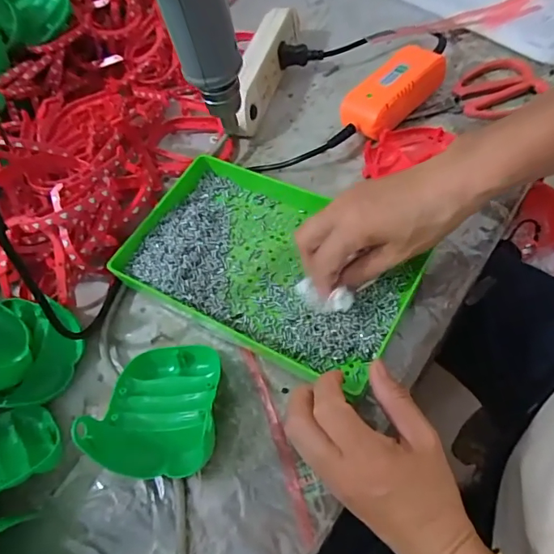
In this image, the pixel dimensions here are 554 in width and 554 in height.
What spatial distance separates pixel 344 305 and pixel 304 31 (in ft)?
1.387

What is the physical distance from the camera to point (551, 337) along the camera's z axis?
0.463 metres

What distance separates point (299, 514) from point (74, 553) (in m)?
0.159

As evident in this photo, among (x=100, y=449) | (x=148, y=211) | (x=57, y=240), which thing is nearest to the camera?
(x=100, y=449)

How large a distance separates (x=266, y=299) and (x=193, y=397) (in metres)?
0.099

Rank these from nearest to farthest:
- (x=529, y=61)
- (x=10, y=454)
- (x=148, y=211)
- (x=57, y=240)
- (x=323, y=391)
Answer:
(x=323, y=391), (x=10, y=454), (x=57, y=240), (x=148, y=211), (x=529, y=61)

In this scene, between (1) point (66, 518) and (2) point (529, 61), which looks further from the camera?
(2) point (529, 61)

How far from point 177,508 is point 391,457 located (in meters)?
0.156

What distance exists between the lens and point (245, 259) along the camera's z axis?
0.412 m

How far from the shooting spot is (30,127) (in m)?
0.479

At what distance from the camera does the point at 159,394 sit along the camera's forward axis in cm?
34.9

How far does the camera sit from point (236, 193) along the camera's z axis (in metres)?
0.454

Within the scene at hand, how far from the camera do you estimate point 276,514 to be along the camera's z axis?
319 millimetres

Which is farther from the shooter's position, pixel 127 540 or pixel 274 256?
pixel 274 256

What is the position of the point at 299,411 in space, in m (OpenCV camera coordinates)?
(0.014, 0.087, 0.297)

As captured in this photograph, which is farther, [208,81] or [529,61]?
[529,61]

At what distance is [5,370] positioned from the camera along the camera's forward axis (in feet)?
1.123

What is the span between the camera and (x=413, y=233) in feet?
1.013

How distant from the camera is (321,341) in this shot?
0.353 metres

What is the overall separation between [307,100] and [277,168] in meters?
0.114

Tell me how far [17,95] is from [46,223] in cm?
21.7

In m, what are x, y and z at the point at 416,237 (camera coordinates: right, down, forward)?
(0.095, -0.027, 0.311)

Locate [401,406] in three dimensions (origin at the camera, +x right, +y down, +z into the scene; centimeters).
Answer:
(8.1, 8.4, 29.8)
